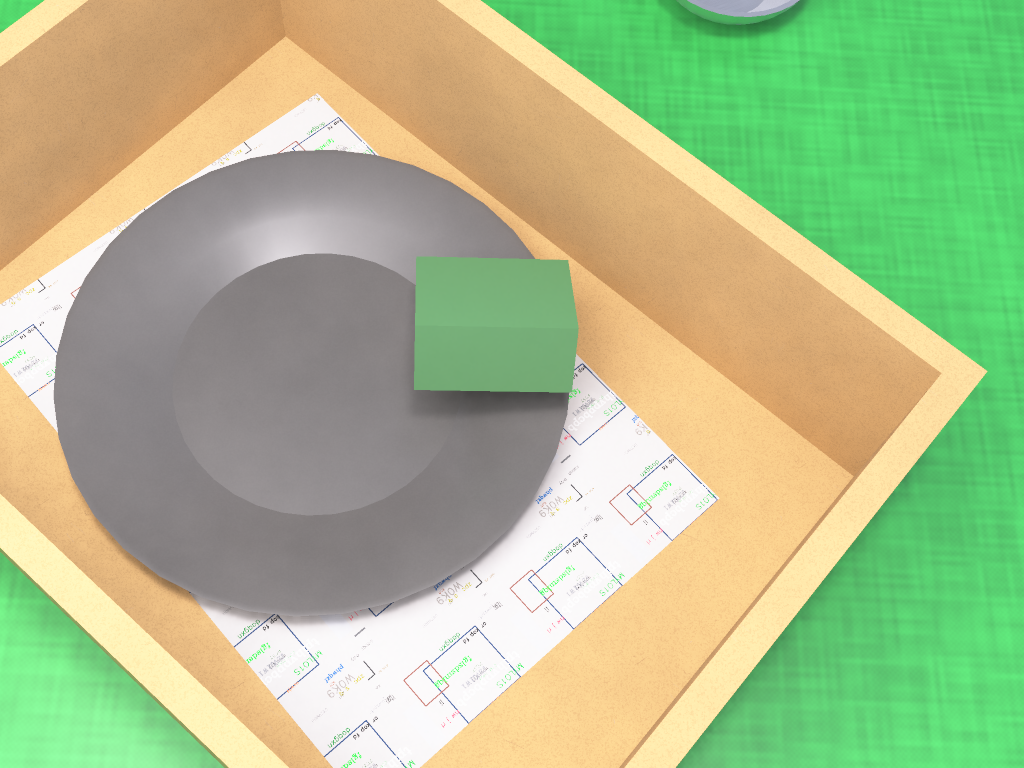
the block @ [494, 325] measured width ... 0.069 metres.
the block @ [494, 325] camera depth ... 0.561 metres.
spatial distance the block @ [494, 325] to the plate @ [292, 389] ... 0.116 metres.
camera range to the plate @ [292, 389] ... 0.622 metres.
